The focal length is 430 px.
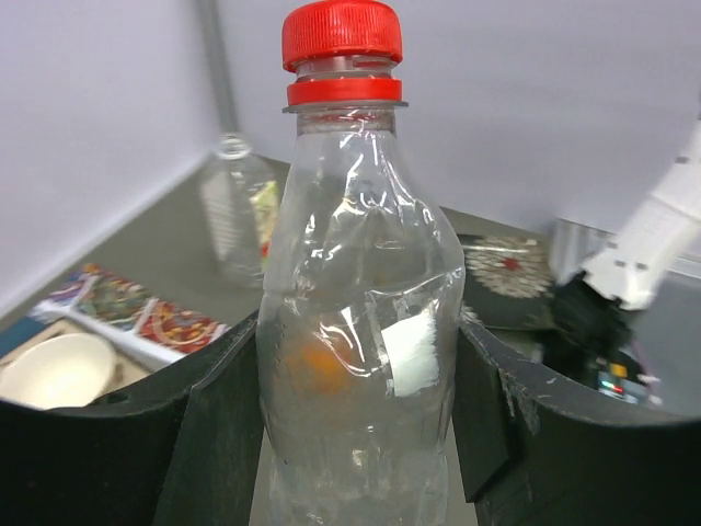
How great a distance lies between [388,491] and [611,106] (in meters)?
0.705

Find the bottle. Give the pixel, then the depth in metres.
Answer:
[357, 329], 0.101 metres

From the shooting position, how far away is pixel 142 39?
723mm

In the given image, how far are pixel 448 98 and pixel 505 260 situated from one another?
0.289 meters

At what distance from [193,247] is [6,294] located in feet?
0.901

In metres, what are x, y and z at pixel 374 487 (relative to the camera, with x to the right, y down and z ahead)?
(0.005, 0.058, 0.111)

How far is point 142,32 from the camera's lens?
2.357 feet

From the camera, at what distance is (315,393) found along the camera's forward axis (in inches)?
4.13

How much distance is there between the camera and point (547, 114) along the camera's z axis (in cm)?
67.4

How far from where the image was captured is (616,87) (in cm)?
61.5

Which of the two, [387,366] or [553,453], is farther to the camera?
[387,366]

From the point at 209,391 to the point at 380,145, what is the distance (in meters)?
0.070

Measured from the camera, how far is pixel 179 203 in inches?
31.82

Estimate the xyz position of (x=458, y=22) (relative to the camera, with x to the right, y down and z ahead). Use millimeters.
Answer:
(155, -365, 642)

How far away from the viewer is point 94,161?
70.9 cm

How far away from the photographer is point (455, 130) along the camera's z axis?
752mm

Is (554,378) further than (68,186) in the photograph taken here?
No
